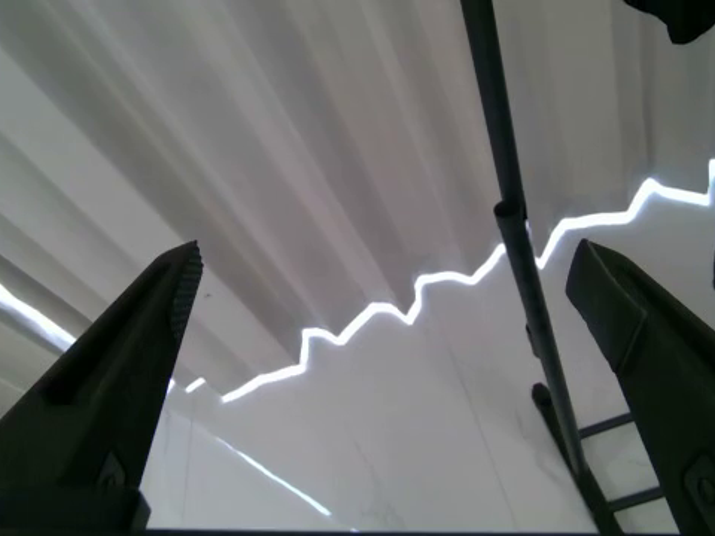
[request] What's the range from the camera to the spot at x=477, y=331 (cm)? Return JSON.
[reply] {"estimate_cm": 124.5}
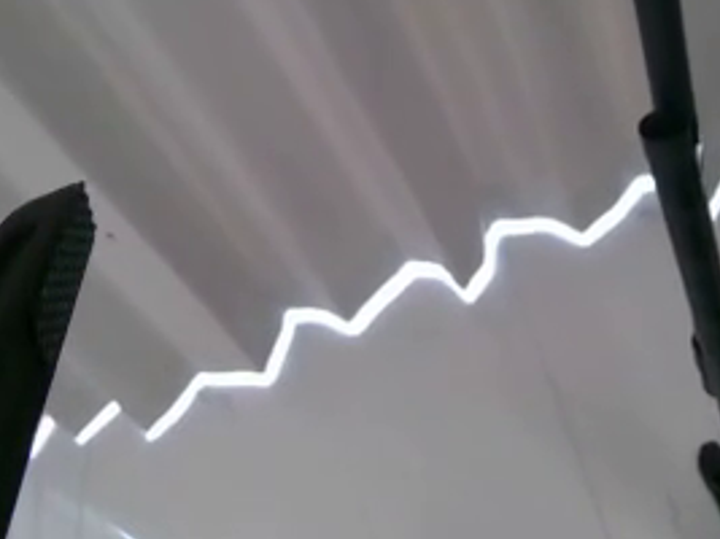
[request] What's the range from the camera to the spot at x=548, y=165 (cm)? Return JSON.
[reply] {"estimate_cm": 142.2}
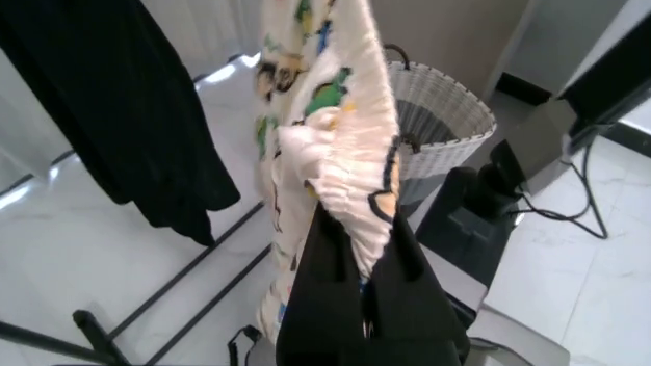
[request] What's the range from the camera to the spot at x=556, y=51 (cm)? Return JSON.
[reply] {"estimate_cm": 141.8}
